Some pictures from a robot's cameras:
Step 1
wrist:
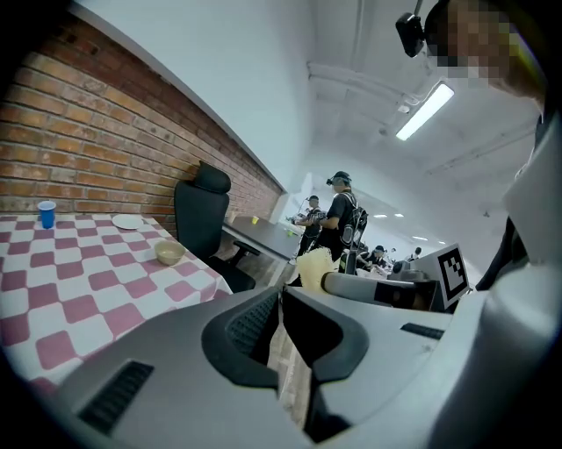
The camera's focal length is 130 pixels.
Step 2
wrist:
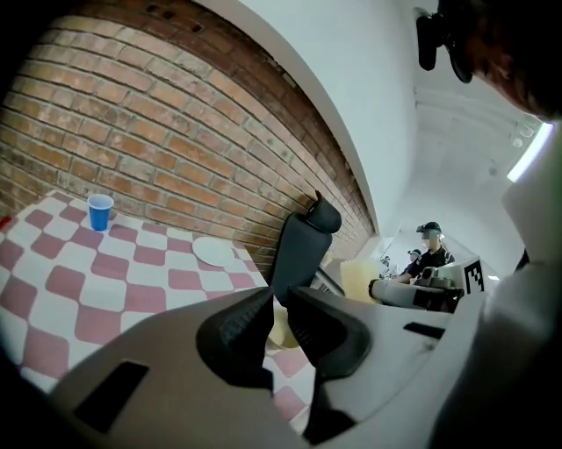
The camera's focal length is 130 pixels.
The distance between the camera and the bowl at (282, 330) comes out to 28.5 cm.
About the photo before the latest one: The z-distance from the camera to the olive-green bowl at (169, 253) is 43.7 cm.
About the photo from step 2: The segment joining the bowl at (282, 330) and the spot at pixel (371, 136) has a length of 96.7 cm.
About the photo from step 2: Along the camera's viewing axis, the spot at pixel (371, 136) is 58.7 cm out.
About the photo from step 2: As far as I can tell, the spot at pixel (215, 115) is 33.1 cm from the camera.
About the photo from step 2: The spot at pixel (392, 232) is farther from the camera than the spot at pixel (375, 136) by 171.3 cm.
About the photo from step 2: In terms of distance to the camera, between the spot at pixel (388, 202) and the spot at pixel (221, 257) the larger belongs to the spot at pixel (388, 202).
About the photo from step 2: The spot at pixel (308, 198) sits 76.8 cm from the camera.
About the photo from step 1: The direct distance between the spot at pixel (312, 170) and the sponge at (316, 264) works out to 326.5 cm.
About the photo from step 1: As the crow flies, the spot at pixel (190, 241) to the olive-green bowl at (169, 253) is 38.6 cm.
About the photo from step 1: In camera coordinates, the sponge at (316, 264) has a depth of 15.9 cm.
